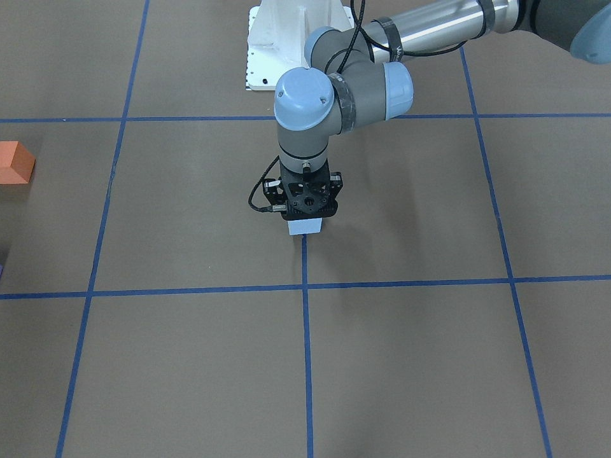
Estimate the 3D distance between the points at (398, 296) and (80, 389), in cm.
57.8
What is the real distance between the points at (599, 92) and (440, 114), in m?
0.411
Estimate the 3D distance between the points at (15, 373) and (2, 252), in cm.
23.9
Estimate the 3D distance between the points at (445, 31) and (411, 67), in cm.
37.6
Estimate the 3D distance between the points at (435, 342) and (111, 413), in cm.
56.9
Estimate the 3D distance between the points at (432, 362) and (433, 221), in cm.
28.4
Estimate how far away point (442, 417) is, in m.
0.750
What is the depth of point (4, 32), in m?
1.063
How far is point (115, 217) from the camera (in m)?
0.877
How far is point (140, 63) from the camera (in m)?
1.037
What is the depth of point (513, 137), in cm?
100.8
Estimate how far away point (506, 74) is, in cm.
108.2
